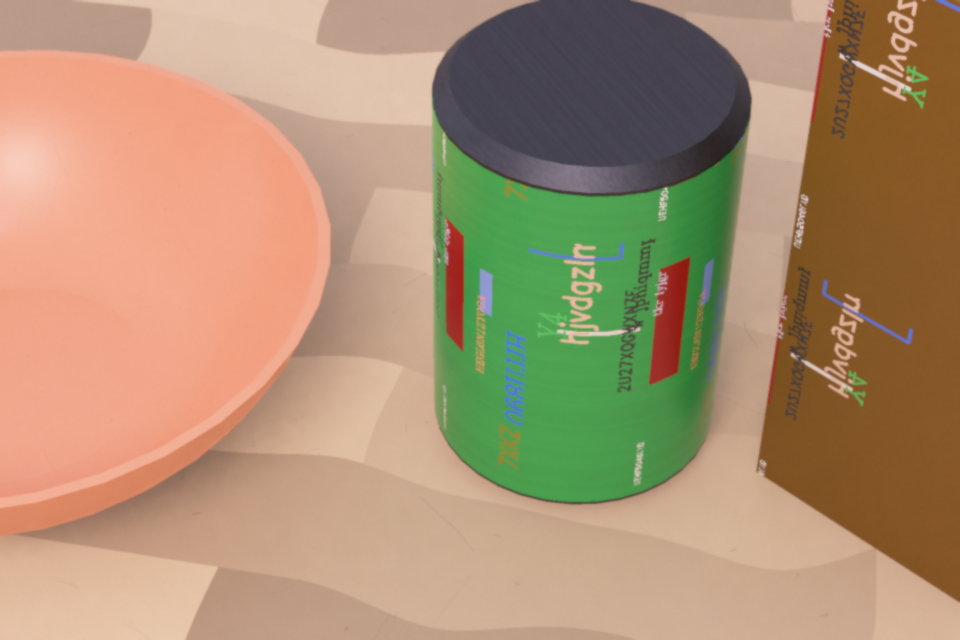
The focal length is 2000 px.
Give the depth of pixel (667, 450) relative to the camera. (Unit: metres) 0.50 metres.
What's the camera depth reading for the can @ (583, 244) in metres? 0.45 metres.
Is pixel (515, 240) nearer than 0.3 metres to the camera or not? No.
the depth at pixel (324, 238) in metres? 0.51 metres.
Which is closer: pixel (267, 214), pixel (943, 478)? Pixel (943, 478).
